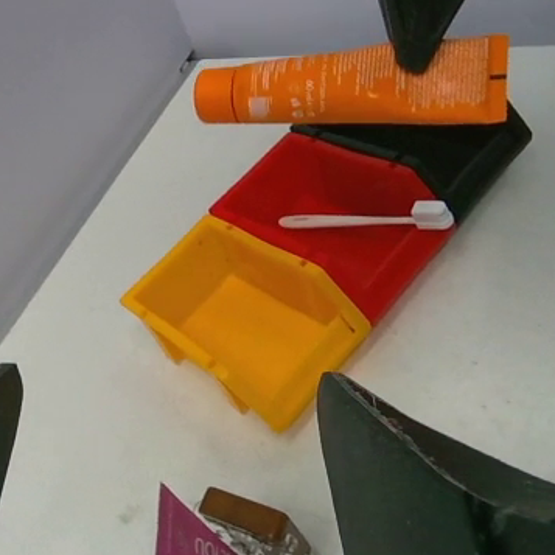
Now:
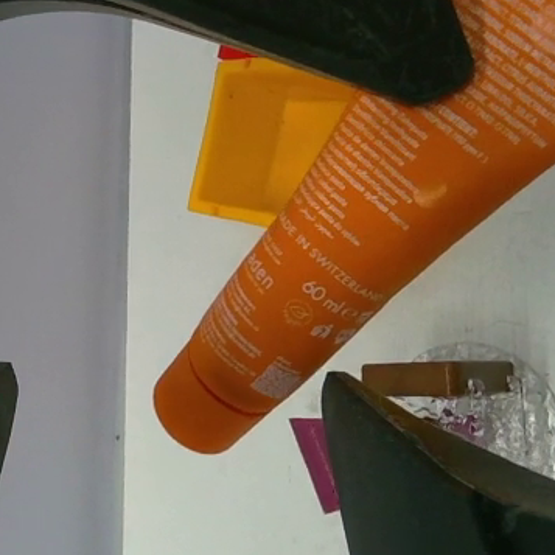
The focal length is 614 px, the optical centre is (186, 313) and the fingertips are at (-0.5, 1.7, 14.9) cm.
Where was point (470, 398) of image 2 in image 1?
out of view
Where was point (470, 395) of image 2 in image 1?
[280, 550]
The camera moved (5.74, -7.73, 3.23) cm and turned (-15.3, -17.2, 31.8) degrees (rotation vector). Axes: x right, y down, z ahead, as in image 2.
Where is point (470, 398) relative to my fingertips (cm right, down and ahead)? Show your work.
In image 1: out of view, so can't triangulate
Depth ~ 32.4 cm
Right of the camera ~ 15.1 cm
Down from the camera ~ 4.6 cm
Offset = (right, down, depth) - fingertips = (15.1, 4.6, 32.4) - (-0.5, 1.7, 14.9) = (15.6, 2.9, 17.5) cm
If I closed now, would that point be between the fingertips? no
